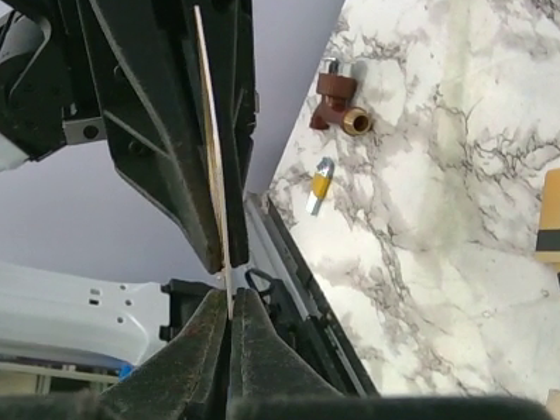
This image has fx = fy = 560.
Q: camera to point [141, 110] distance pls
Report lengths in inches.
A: Roughly 7.8 in.
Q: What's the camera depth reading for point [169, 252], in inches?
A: Roughly 32.0 in.
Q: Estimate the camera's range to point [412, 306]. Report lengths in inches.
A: Roughly 16.5 in.
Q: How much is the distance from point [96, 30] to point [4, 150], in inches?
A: Roughly 6.0 in.
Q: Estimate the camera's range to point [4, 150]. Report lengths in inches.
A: Roughly 12.1 in.
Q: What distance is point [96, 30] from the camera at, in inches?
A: Roughly 7.4 in.
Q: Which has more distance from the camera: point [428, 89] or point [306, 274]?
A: Point [306, 274].
